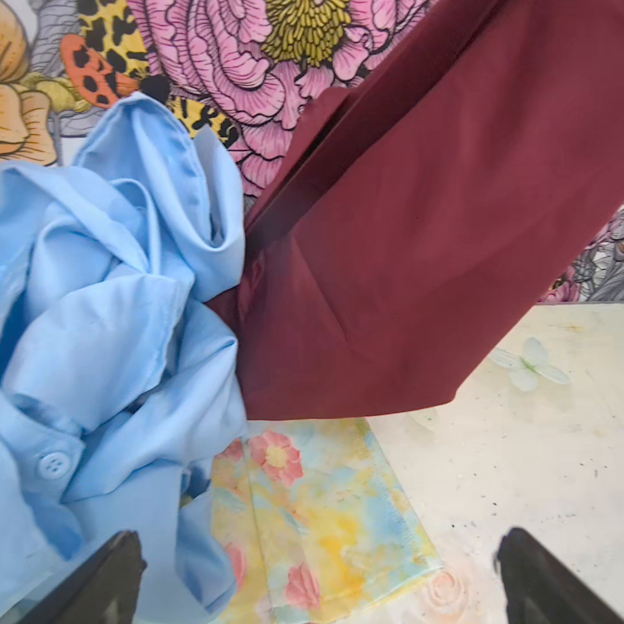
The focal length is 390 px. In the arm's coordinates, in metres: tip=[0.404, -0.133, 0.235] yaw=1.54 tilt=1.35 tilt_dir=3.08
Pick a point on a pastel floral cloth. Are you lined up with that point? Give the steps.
Pastel floral cloth: pixel (322, 525)
Spot straight below the gripper: below the picture
Error right in the picture ≈ 0.037 m
Error up in the picture ≈ 0.111 m
Picture right, in the arm's axes = (cos(yaw), sin(yaw)) = (cos(1.54), sin(1.54)) = (0.031, 1.000)
Picture up, in the arm's axes = (-sin(yaw), cos(yaw)) = (-1.000, 0.031)
Move = error right × picture right + error up × picture up = 0.037 × (0.031, 1.000) + 0.111 × (-1.000, 0.031) = (-0.110, 0.040) m
Target = tip + move = (0.404, -0.133) + (-0.110, 0.040) = (0.294, -0.093) m
Distance to move = √((-0.110)² + 0.040²) = 0.117 m
Lined up (within 0.02 m)? 0.117 ≥ 0.02, so no
